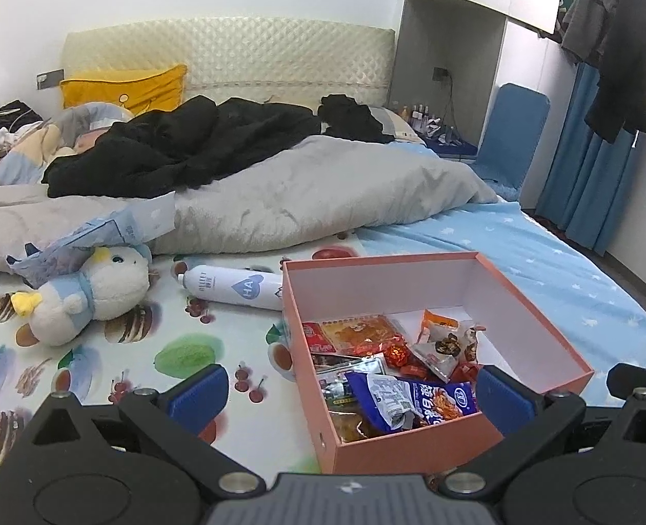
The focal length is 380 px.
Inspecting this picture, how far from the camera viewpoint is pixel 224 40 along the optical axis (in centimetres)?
169.3

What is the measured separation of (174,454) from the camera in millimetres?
66

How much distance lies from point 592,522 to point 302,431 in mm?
443

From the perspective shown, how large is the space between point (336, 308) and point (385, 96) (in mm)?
1867

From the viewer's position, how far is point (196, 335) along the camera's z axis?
0.570 m

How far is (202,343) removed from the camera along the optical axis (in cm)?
55.8

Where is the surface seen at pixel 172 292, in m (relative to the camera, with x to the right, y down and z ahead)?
(-0.271, 0.051, 0.651)

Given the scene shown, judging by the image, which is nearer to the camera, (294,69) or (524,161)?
(524,161)

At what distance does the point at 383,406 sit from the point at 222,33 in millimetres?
1930

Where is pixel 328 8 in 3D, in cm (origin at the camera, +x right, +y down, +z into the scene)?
(0.5, -140.8, 179.4)

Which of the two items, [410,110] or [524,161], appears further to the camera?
[410,110]

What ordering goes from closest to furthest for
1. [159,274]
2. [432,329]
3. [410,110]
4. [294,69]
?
[432,329] < [159,274] < [294,69] < [410,110]

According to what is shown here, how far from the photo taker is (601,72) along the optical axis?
106.8 cm

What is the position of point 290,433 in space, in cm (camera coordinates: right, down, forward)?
(-4.3, 21.0, 44.0)

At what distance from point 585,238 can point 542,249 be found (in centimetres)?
165.2

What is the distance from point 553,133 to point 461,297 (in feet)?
6.987

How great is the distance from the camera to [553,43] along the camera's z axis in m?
1.718

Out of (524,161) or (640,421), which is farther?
(524,161)

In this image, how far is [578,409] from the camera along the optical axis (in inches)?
2.93

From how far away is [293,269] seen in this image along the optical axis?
0.557 metres

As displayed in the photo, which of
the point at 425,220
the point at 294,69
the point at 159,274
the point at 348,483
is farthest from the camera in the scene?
the point at 294,69

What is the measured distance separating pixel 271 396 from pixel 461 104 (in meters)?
2.141

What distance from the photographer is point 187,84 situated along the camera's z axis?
1.733 metres
